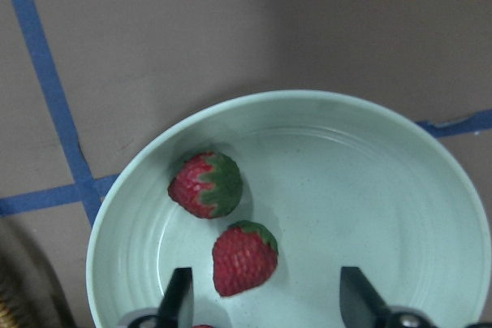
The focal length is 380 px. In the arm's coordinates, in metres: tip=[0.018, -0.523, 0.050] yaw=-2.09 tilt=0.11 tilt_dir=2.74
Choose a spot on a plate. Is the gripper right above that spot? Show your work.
Plate: pixel (350, 184)
Going straight down, the gripper lands at: (264, 260)
Gap right in the picture ≈ 0.043 m
Gap up in the picture ≈ 0.032 m
Picture right, in the arm's axes = (cos(yaw), sin(yaw)) = (cos(-2.09), sin(-2.09)) = (-0.496, -0.868)
Picture up, in the arm's axes = (-sin(yaw), cos(yaw)) = (0.868, -0.496)
Move = gap right × picture right + gap up × picture up = 0.043 × (-0.496, -0.868) + 0.032 × (0.868, -0.496) = (0.006, -0.053) m
Goal = tip + move = (0.018, -0.523) + (0.006, -0.053) = (0.024, -0.576) m
Length of the move = √(0.006² + (-0.053)²) = 0.053 m
Lined up (within 0.02 m)? 0.053 ≥ 0.02, so no
